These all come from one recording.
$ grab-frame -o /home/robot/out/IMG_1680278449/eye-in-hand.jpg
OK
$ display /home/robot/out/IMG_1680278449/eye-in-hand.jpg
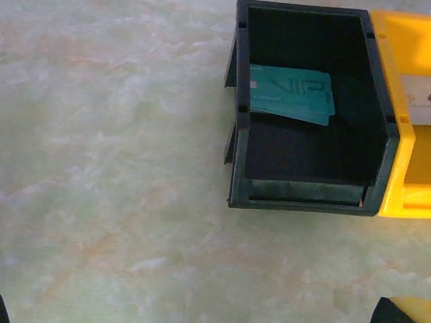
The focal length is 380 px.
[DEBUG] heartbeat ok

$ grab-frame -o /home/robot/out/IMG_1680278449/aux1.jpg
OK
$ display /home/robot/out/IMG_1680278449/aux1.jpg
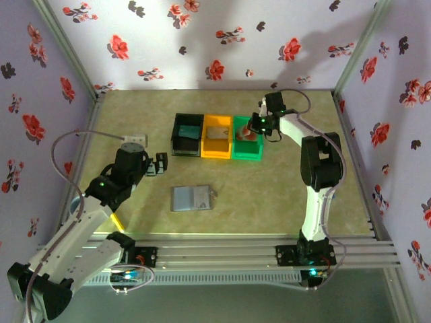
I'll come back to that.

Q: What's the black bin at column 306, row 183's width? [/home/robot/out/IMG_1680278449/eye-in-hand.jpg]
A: Maybe 5 in.
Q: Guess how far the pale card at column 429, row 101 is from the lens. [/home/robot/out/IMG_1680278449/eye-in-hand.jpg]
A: 15 in or so.
